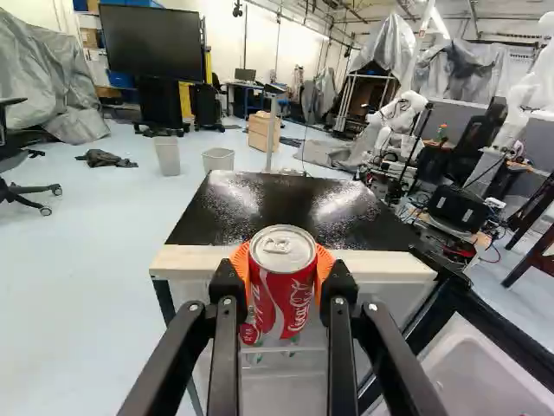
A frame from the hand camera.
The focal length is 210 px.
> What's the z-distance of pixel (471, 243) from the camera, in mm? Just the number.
1373
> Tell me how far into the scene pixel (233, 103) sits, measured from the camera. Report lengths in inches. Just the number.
279.6
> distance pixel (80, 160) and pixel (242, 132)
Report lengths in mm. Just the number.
3400
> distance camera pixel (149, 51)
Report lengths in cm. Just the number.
316.5
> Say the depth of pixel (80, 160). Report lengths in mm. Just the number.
2497
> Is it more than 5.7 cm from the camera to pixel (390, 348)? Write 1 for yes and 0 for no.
1
